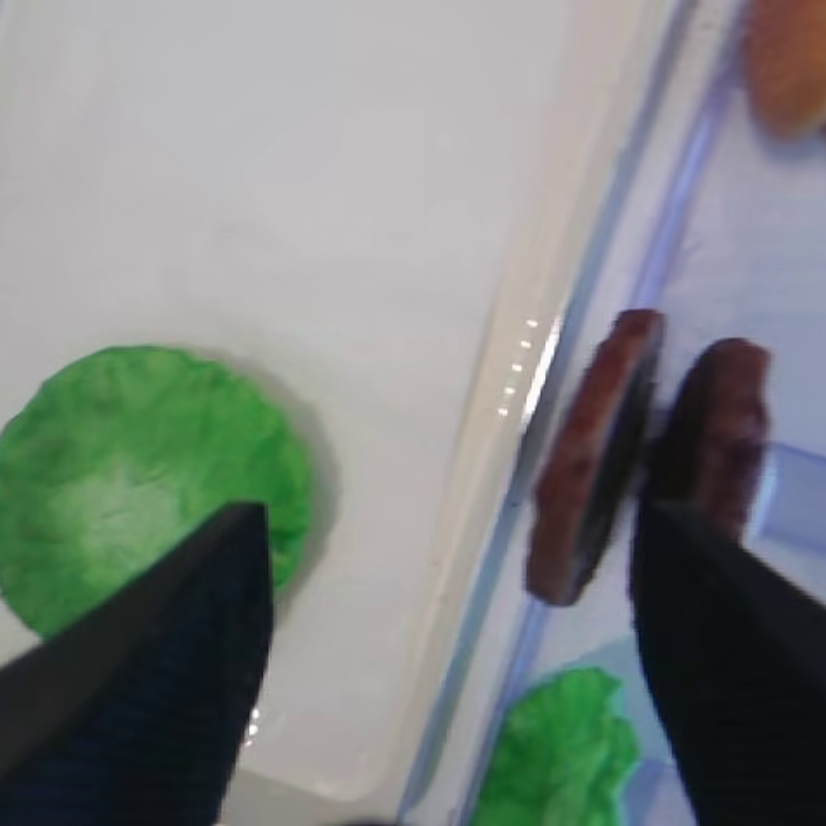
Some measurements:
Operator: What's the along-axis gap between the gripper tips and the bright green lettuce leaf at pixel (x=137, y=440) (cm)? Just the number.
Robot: 17.8
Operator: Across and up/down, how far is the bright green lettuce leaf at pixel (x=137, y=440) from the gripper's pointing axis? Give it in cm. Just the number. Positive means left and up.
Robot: 11.6, -6.6
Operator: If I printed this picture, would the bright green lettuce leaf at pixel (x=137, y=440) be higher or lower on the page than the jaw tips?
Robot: higher
